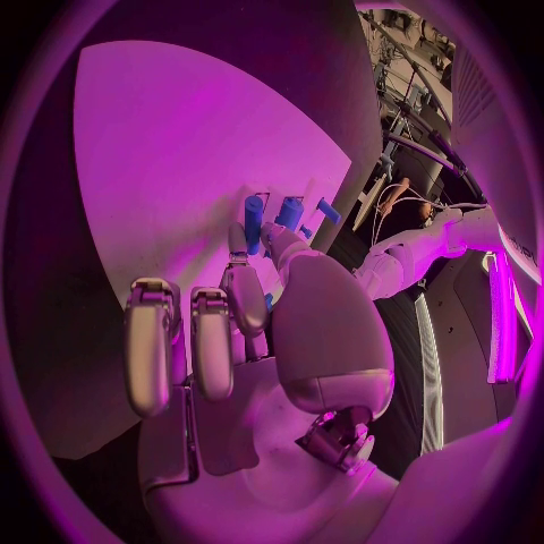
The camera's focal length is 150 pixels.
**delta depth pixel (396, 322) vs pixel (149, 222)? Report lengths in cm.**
135.0

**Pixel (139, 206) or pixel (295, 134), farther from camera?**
pixel (295, 134)

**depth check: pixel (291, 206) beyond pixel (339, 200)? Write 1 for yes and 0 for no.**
0

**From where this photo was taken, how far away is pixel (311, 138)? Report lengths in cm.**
14.1

